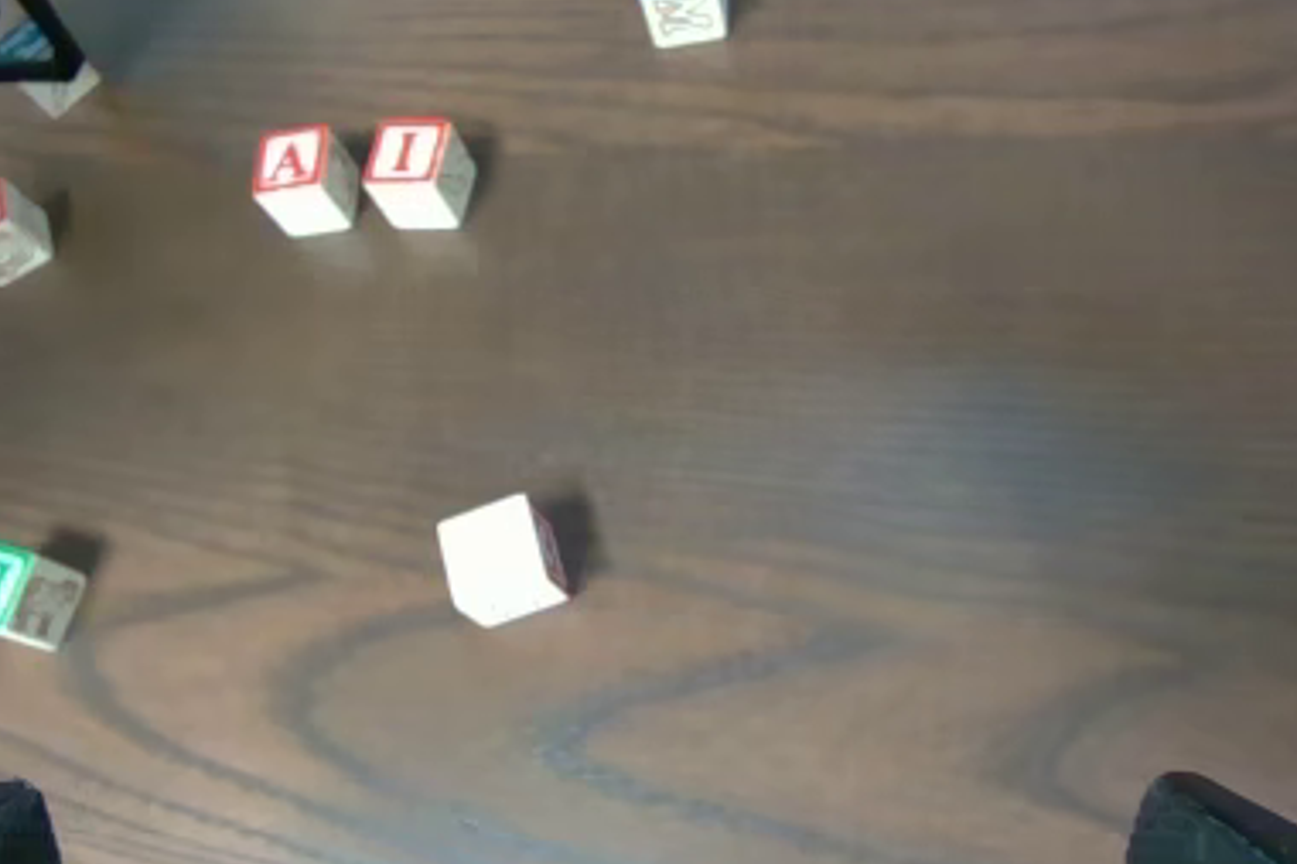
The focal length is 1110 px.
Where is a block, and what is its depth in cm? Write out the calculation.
Pixel: (500, 544)
Edges: (482, 506), (519, 616)
Size in the image = √((519 - 482)² + (616 - 506)²) = 116 px
Real size ≈ 3.8 cm
Depth = focal length · real size / size in the image = 1110 · 3.8 / 116 = 36.4 cm
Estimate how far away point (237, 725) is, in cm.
38.3
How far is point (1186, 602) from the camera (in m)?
0.314
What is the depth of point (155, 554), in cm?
41.9
